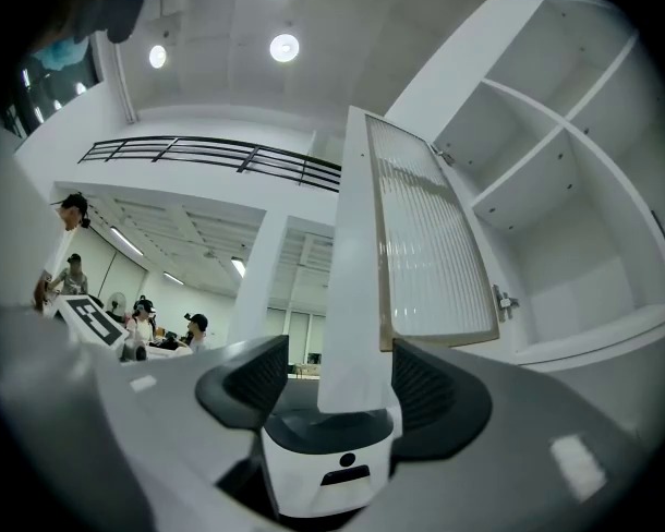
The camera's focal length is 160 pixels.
Comparing how far the point at column 323, row 277 and the point at column 407, row 264 are from the camera, the farther is the point at column 323, row 277.
The z-distance from the camera to the point at column 360, row 289 is 14.3cm.
From the look of it, the point at column 381, row 277 is 15.4cm from the camera.
